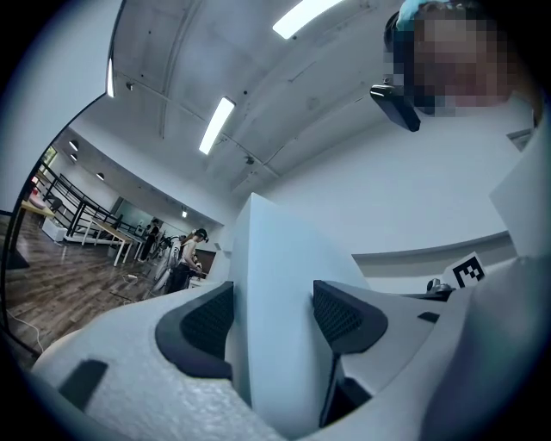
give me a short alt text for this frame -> Gripper at a pale block, workshop behind
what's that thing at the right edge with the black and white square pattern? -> A fiducial marker tag
For this image, determine the depth of the distant people seen at column 183, row 258. Measure in cm. -> 176
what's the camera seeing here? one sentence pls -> A fisheye view of a gripper with black pads around a pale, box-like object, in a large white room with a wood floor, a person close by at the upper right and others working in the background.
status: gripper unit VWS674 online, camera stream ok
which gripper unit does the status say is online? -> The status says unit VWS674 is online.
